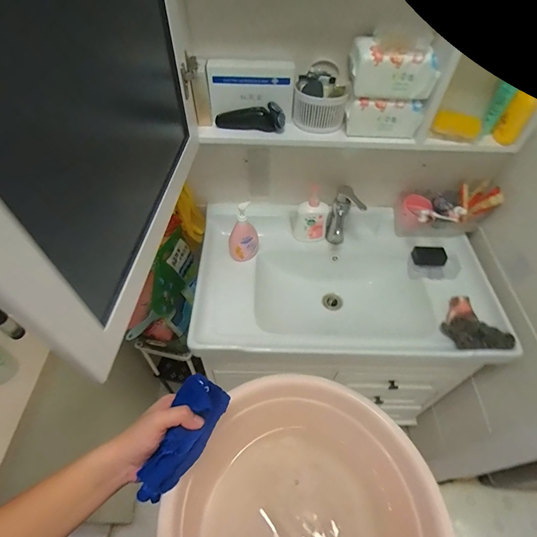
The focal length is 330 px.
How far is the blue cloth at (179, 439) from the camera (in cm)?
40.9
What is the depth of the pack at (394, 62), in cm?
66.9
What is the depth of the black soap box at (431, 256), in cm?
98.4
